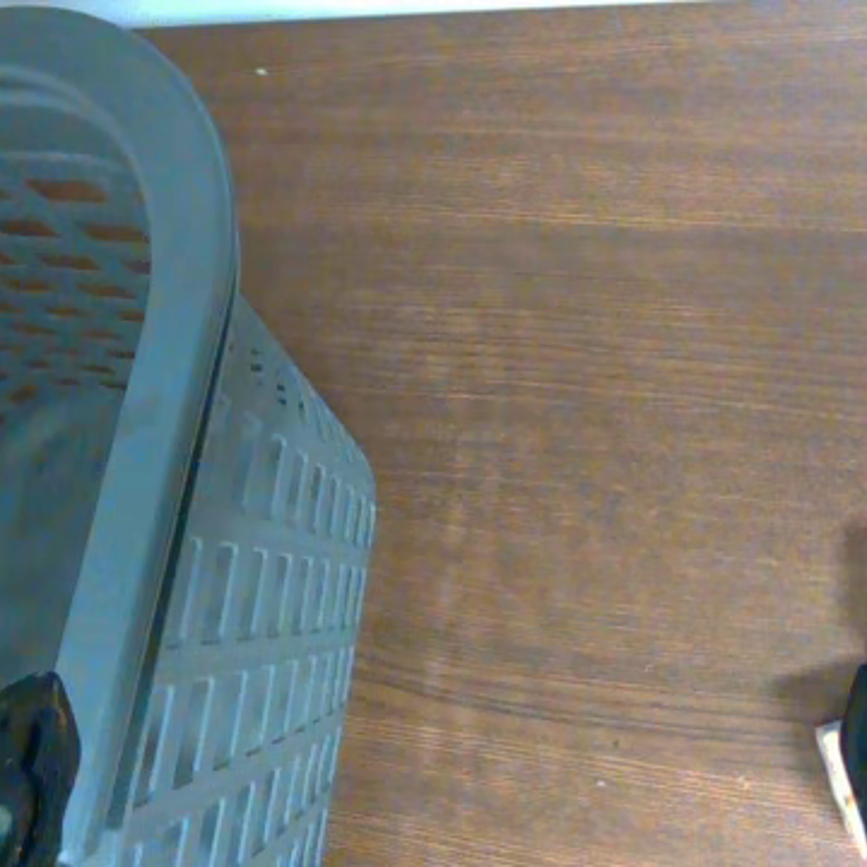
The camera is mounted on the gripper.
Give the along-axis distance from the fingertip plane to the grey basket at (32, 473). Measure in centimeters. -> 31.3
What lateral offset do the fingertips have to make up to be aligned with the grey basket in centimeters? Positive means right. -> -24.4
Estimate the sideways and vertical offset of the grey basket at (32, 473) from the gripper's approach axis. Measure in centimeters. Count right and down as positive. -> -24.4, 14.0
